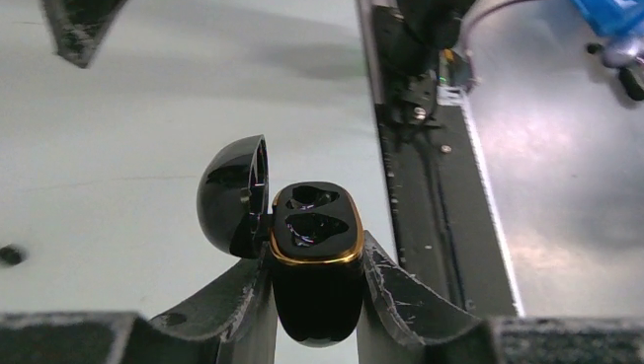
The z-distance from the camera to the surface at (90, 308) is 35 centimeters.
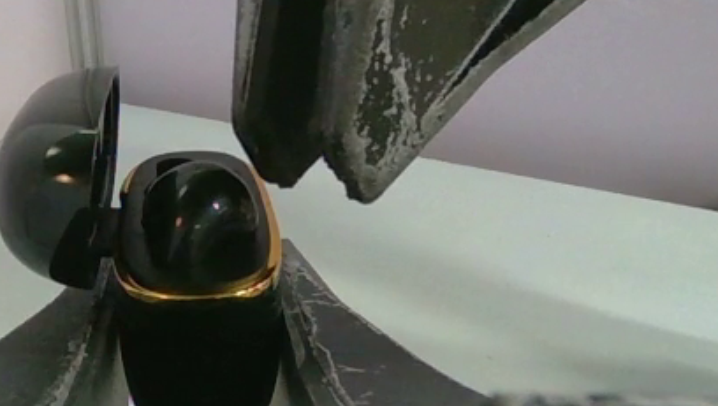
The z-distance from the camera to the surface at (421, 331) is 56 centimeters.
